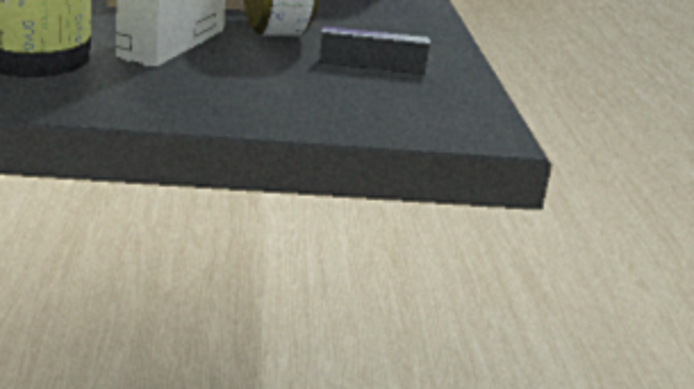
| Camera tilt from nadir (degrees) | 63 |
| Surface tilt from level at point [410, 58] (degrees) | 90 |
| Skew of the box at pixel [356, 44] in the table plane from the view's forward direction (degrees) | 87 |
